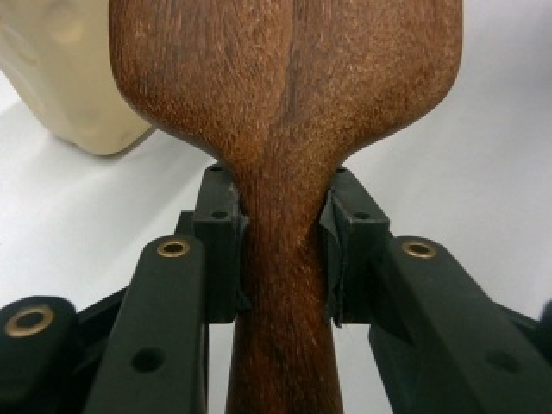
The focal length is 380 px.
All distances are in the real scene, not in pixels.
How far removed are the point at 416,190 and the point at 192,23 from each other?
0.539 feet

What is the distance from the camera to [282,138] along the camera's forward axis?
7.8 cm

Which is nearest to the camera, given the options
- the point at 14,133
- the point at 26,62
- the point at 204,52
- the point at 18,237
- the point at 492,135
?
the point at 204,52

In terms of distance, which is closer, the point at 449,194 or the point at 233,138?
the point at 233,138

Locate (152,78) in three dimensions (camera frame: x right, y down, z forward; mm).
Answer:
(-26, -27, 78)

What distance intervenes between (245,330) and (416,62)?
0.222ft

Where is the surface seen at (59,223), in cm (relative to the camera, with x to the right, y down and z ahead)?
(-12.8, 1.0, 21.1)

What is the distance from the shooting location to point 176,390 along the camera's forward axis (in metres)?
0.045

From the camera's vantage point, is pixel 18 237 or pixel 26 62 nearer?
pixel 26 62

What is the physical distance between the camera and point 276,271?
0.259ft

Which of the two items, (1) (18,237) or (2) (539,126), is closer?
(1) (18,237)

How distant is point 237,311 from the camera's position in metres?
0.081

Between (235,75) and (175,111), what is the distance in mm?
15

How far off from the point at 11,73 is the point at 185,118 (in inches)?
7.45

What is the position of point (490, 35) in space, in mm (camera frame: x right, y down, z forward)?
(157, -126, 286)

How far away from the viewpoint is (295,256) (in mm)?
80

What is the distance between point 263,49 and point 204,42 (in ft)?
0.041

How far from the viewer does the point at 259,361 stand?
0.077m

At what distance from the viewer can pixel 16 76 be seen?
0.659 ft

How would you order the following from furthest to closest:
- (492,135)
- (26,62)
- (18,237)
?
(492,135) > (18,237) > (26,62)

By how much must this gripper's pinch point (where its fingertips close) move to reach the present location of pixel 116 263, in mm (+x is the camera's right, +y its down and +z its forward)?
(-82, 34, 86)

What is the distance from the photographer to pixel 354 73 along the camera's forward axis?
3.11 inches

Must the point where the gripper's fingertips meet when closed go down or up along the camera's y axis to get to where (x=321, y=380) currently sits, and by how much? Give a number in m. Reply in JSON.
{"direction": "down", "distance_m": 0.040}

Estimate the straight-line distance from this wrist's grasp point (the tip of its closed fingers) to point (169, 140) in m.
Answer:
0.158

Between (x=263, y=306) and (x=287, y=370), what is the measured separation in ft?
0.044

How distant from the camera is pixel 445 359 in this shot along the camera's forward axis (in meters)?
0.052

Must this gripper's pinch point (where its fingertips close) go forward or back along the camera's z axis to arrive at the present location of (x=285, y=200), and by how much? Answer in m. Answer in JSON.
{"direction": "back", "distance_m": 0.029}
